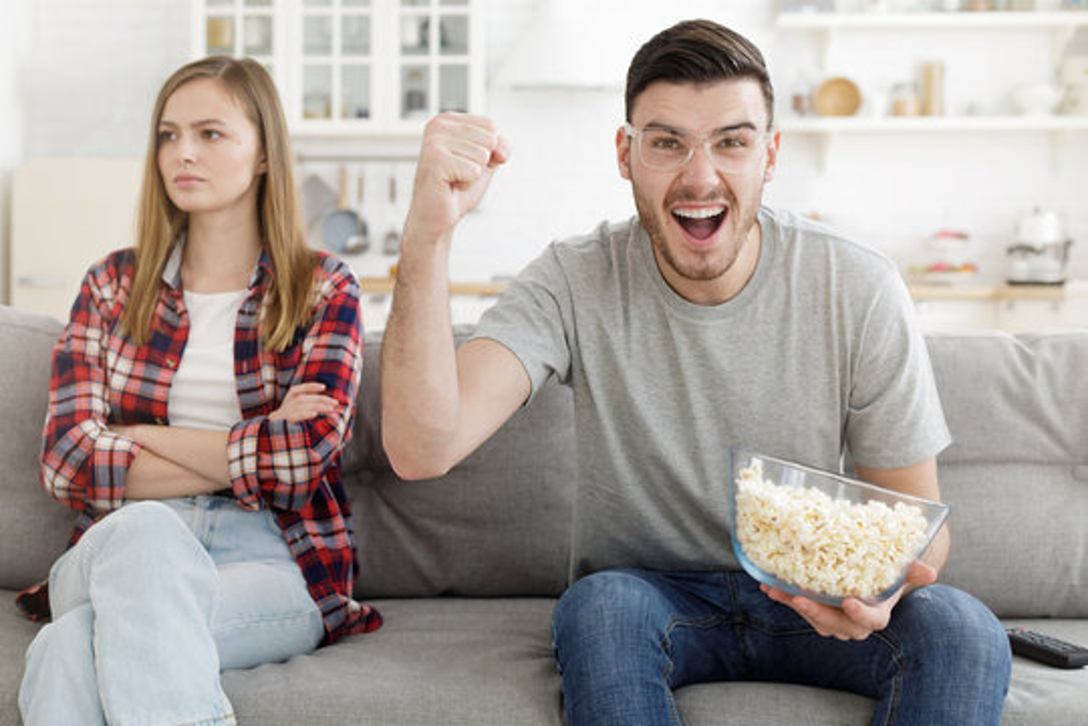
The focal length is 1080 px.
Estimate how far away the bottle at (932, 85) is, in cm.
495.7
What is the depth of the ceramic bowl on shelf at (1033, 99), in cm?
487.1
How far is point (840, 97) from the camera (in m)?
5.059
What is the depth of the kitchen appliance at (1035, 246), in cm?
468.4
